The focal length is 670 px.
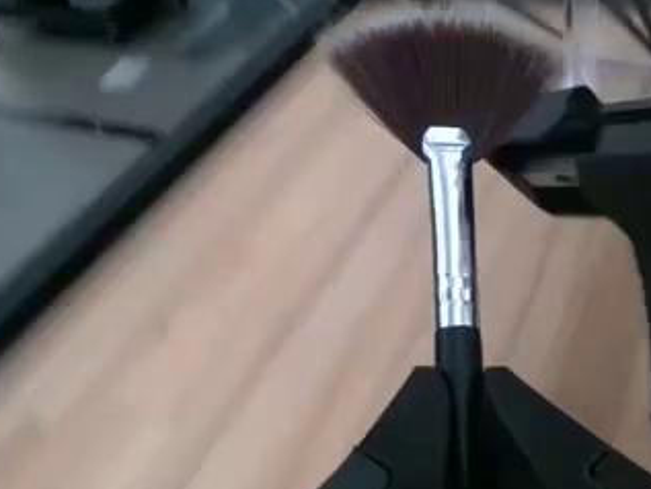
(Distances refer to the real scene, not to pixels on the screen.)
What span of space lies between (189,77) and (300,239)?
229.9 centimetres

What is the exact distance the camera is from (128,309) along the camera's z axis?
339 millimetres

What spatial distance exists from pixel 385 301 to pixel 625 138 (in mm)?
157

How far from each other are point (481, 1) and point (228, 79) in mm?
181

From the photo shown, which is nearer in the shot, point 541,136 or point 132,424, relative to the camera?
point 541,136

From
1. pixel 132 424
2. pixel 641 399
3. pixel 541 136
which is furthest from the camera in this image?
pixel 132 424

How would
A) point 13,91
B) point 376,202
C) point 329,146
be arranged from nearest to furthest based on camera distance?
1. point 376,202
2. point 329,146
3. point 13,91

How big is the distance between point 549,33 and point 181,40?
259.9cm

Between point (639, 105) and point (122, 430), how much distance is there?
0.760 ft

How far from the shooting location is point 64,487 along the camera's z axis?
26.8 cm

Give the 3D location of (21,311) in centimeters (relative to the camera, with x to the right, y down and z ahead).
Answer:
(-14.9, 3.4, 34.7)

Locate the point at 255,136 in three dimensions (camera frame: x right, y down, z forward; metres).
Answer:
(-0.043, -0.068, 0.435)

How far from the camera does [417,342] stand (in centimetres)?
28.0

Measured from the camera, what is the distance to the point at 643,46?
1.165 ft

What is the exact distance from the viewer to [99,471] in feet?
0.886

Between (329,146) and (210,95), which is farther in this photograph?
(210,95)

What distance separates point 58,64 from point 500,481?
305.5 centimetres

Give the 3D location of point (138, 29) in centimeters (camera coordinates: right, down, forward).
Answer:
(-76.2, -88.5, 292.1)

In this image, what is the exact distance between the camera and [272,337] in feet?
0.989

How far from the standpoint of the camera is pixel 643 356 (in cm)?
24.6

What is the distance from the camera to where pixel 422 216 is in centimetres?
33.9

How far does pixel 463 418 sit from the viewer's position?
9.3cm

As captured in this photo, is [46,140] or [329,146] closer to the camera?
[329,146]
